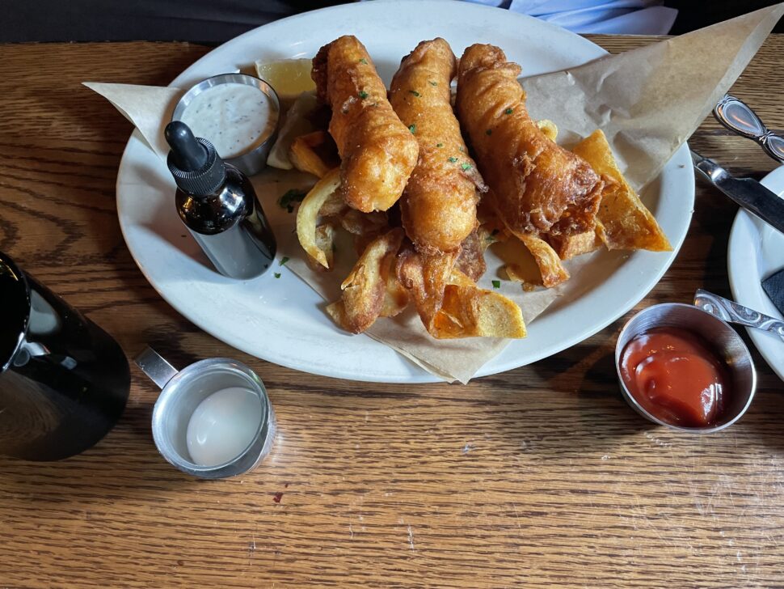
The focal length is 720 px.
how far the fried potato wedge at 457,299 from the fried fish fillet at 438,151
Roughly is fine. Reply in plain English.
The direct distance between the fried potato wedge at 457,299 and the fried fish fillet at 438,151 works out to 3 inches.
I'd like the distance from the camera to the fried fish fillet at 438,151. Roughly is fine. Reply in plain English.
In camera coordinates, the fried fish fillet at 438,151 has a depth of 14 inches.
Does the fried potato wedge at 457,299 lie beyond 22 inches of the camera? (Y/N)
N
How far apart are the black dropper bottle at 219,206 and the metal ramekin at 714,338 in real space, point to point? Roughly is fine. Reply in plain English.
The Euclidean distance from the black dropper bottle at 219,206 to the metal ramekin at 714,338 measures 10 inches.
What's the 3D distance the fried batter crust at 520,150 to the metal sauce cup with handle at 209,416? Roughly is fine. Reply in plain English.
The Euclidean distance from the fried batter crust at 520,150 to the metal sauce cup with handle at 209,416 measures 8 inches.
